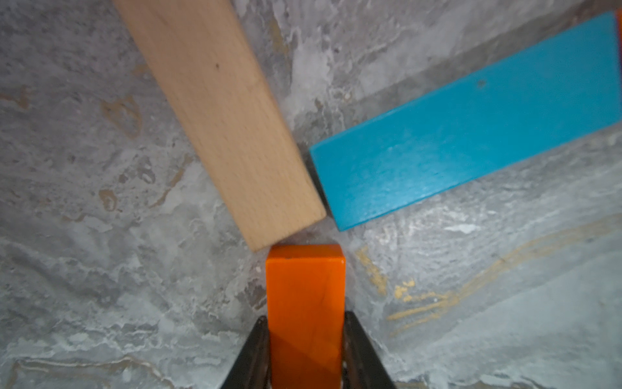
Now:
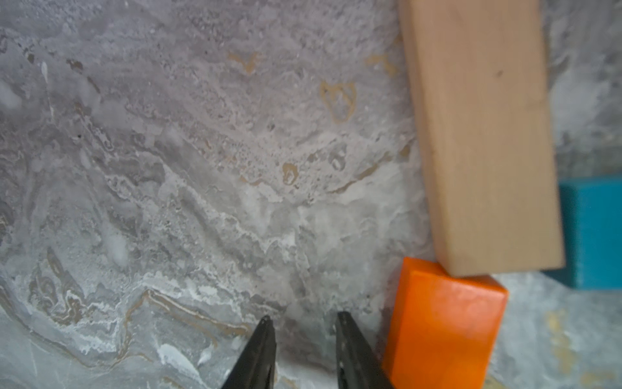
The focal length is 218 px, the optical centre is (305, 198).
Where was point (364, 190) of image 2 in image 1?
[181, 195]
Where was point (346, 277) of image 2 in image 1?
[197, 278]
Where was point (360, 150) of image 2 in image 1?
[163, 158]
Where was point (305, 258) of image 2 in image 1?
[155, 274]
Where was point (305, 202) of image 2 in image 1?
[134, 222]
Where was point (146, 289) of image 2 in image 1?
[15, 360]
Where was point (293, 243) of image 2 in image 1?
[138, 264]
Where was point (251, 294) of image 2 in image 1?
[120, 325]
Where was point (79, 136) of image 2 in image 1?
out of view
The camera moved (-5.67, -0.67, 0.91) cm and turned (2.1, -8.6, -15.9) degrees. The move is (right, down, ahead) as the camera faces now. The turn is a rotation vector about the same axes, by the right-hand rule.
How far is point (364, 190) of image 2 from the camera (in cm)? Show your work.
Same point in image 1: (181, 195)
Lens distortion: small
Without the rotation = (181, 195) rotated by (-2.1, 8.6, 15.9) degrees = (225, 176)
Parallax in x = 225 - 364 = -139 px
Pixels from centre = 225 - 305 = -80 px
Depth = (focal length * move right - pixels from centre * move ahead) / parallax = (218 * (-5.67) - (-80) * 0.91) / (-139) = (-1236.06 - (-72.8)) / (-139) = -1163.26 / (-139) = 8.4 cm
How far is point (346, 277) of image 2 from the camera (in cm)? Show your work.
Same point in image 1: (197, 278)
Lens distortion: small
Without the rotation = (197, 278) rotated by (-2.1, 8.6, 15.9) degrees = (217, 255)
Parallax in x = 217 - 346 = -129 px
Pixels from centre = 217 - 305 = -88 px
Depth = (focal length * move right - pixels from centre * move ahead) / parallax = (218 * (-5.67) - (-88) * 0.91) / (-129) = (-1236.06 - (-80.08)) / (-129) = -1155.98 / (-129) = 9.0 cm
